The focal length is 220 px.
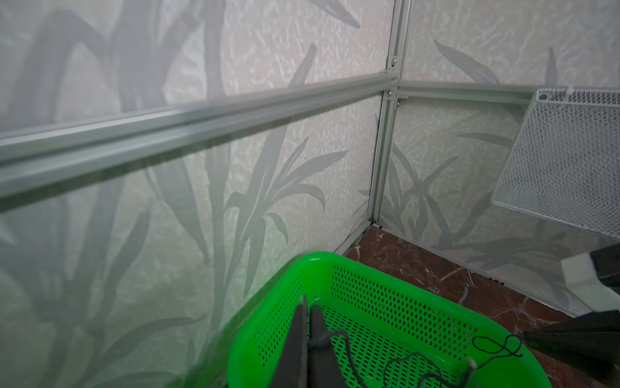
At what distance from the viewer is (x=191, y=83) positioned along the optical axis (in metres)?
0.227

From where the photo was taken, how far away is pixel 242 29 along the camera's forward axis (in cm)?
25.0

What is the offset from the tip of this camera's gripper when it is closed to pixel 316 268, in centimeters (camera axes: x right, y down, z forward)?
(1.6, 9.2, 34.8)

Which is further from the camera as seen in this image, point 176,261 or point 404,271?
point 404,271

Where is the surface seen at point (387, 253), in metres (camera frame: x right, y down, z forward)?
(0.208, 0.149, 0.576)

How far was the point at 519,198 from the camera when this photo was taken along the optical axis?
0.390m

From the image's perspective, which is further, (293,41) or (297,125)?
(297,125)

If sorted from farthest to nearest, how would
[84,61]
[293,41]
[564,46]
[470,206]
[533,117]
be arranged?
[470,206]
[564,46]
[533,117]
[293,41]
[84,61]

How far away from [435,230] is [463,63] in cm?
39.4

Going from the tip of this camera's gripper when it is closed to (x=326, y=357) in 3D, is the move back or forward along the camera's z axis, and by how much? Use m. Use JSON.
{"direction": "back", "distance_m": 0.029}

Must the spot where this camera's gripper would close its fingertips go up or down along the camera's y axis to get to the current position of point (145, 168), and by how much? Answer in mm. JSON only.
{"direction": "up", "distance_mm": 74}

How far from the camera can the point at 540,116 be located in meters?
0.330

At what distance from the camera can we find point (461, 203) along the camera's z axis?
55.6 cm

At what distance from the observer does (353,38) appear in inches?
15.97

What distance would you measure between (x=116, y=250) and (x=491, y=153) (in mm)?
666

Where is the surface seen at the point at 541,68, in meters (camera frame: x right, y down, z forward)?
(0.415, -0.208, 0.387)

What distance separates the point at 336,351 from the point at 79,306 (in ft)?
1.163

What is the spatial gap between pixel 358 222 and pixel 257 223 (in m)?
0.412

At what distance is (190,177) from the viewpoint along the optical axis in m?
0.254

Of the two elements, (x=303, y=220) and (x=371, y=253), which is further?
(x=371, y=253)

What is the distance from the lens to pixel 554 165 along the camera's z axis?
346 mm

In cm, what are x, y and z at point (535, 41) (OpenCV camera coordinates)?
(39.8, -24.8, 38.1)

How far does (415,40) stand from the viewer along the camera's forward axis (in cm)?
48.9

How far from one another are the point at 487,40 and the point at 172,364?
2.438ft

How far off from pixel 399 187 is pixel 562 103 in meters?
0.369

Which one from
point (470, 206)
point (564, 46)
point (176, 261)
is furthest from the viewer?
point (470, 206)

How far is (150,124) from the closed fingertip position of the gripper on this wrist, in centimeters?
19.1
